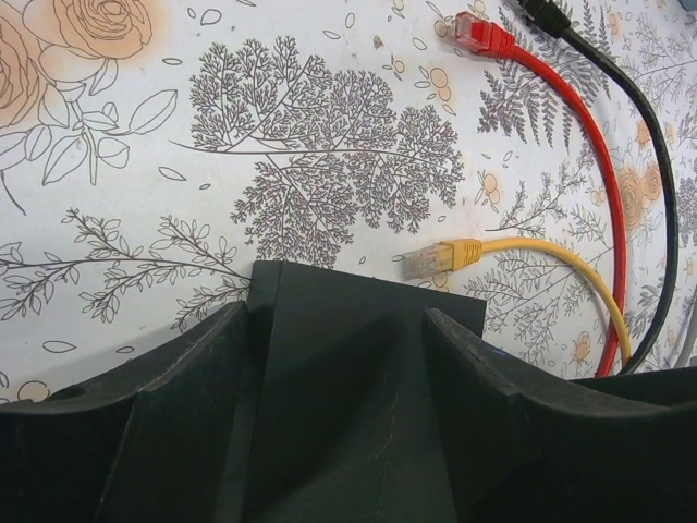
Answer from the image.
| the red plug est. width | 1.6 centimeters. |
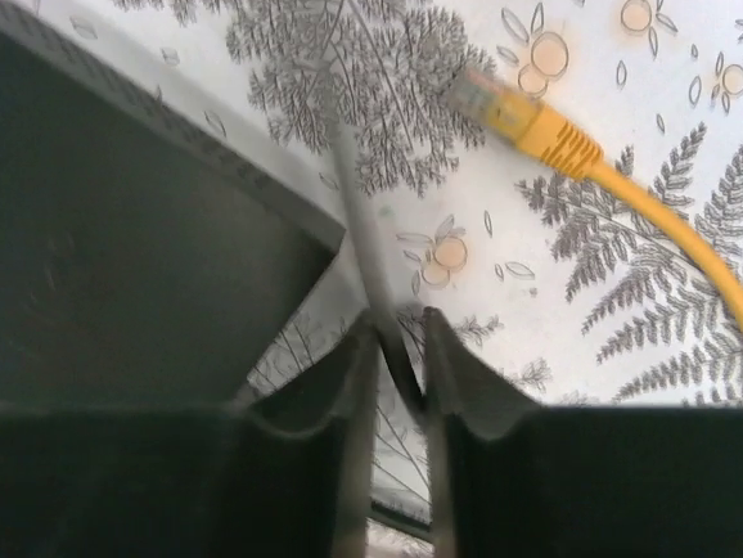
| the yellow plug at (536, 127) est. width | 1.2 centimeters. |
